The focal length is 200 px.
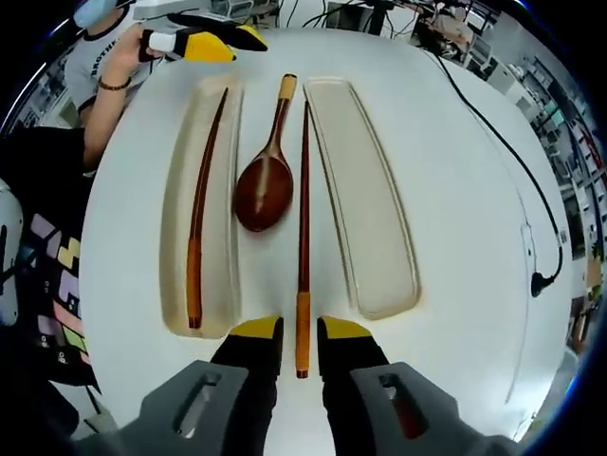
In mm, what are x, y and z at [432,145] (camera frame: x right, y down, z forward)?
(137, -86, 165)

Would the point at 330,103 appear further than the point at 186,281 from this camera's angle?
Yes

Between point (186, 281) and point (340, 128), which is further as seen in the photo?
point (340, 128)

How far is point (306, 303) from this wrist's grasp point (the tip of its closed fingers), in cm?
1.3

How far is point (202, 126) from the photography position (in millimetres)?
162

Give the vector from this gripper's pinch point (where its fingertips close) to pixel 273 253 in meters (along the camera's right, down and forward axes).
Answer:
(-0.029, -0.039, 0.005)

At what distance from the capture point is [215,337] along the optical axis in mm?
114

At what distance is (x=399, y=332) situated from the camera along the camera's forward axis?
0.118 meters

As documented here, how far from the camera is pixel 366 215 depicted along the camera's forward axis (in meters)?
0.141

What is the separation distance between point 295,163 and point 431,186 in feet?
0.400

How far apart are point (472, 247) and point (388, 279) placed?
102 mm

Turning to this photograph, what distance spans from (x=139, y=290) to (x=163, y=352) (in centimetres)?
5.5

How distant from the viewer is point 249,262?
0.130 meters

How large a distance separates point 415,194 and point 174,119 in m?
0.258

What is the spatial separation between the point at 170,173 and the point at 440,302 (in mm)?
248

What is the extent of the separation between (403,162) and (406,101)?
107 mm

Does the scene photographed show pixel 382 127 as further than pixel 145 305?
Yes

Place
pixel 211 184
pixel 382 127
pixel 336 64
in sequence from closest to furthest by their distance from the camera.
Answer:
pixel 211 184, pixel 382 127, pixel 336 64

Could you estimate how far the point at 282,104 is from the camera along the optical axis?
168mm

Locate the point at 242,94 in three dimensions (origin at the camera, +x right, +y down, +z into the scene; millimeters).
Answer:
(-63, -144, 176)

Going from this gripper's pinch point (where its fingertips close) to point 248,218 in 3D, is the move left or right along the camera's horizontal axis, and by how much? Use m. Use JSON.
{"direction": "left", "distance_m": 0.045}

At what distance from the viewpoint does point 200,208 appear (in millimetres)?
138

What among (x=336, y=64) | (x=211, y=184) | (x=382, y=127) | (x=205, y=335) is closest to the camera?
(x=205, y=335)

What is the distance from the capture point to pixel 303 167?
0.150 meters

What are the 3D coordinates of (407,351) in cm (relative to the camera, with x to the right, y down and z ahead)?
(8.0, 9.3, 11.4)

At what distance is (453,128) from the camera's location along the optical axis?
17.8 centimetres

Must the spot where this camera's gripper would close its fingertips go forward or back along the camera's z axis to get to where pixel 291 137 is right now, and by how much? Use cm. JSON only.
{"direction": "forward", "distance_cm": 3.1}
